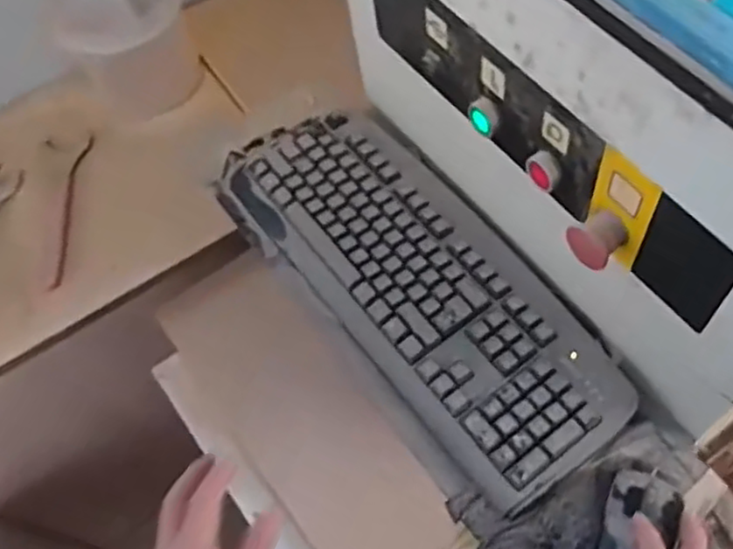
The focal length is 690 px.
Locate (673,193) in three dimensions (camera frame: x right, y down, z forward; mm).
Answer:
(188, -49, 406)

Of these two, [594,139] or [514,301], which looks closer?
[594,139]

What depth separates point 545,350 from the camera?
1.947 ft

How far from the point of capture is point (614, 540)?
499 millimetres

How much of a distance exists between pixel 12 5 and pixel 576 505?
0.95 meters

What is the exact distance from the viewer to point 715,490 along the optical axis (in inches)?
21.10

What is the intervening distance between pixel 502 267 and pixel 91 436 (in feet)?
2.74

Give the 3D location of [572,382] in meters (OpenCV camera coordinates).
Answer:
(0.179, 0.094, 0.575)

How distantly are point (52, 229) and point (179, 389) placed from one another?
0.913 feet

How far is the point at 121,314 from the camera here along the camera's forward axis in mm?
1118

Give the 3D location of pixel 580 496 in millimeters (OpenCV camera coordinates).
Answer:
(179, 186, 551)

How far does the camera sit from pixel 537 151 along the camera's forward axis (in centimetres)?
51.8

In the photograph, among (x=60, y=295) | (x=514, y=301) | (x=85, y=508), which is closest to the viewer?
(x=514, y=301)

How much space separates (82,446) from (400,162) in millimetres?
785

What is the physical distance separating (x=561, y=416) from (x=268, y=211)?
35.5 cm

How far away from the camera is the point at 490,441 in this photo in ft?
1.84

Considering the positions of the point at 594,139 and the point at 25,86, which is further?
the point at 25,86

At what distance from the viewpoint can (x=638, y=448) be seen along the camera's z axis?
1.845 feet

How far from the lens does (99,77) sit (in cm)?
104.9

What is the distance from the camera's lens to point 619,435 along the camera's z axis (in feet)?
1.83

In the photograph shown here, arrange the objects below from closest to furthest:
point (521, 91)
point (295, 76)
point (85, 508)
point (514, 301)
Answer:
1. point (521, 91)
2. point (514, 301)
3. point (295, 76)
4. point (85, 508)

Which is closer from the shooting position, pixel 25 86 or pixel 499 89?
pixel 499 89

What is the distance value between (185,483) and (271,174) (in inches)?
12.80
